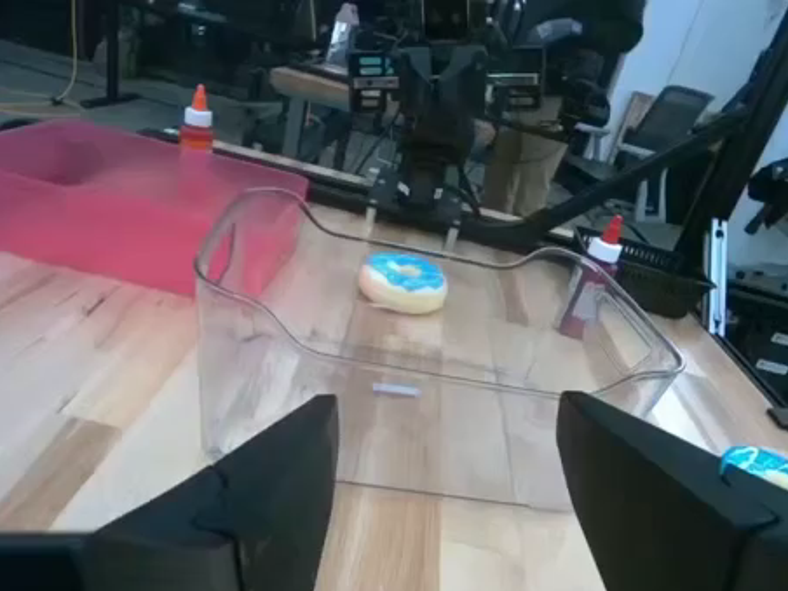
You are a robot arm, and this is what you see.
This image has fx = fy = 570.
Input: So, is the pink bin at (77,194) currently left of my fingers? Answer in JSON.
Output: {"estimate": true}
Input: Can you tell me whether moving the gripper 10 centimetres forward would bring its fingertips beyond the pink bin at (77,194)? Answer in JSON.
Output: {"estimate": false}
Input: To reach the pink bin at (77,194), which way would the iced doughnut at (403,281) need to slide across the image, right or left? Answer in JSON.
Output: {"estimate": "left"}
